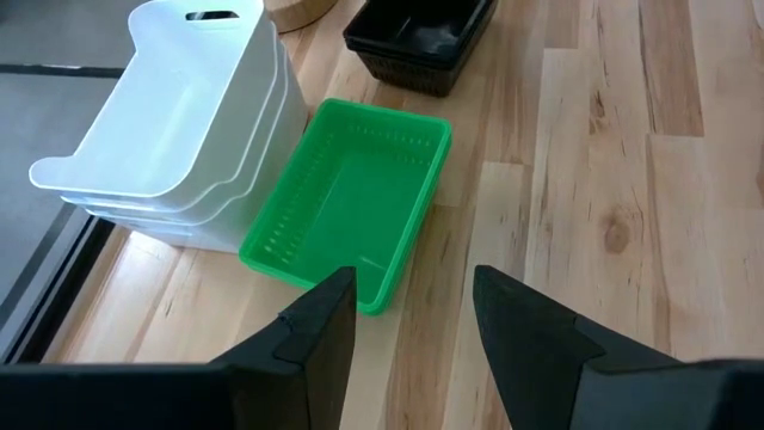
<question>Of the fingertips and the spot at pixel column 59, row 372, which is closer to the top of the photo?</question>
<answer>the fingertips</answer>
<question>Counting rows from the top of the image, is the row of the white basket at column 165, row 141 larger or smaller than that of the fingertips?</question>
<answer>smaller</answer>
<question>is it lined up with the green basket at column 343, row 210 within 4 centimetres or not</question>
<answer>no</answer>
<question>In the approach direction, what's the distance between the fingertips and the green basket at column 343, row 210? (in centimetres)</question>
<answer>24.3 centimetres</answer>
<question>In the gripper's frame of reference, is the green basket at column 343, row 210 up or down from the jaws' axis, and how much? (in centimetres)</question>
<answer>down 6.0 centimetres</answer>
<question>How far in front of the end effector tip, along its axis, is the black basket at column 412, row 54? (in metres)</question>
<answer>0.299 metres</answer>
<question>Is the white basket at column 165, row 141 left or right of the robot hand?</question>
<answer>left</answer>
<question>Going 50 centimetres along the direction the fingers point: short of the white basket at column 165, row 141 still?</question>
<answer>no</answer>
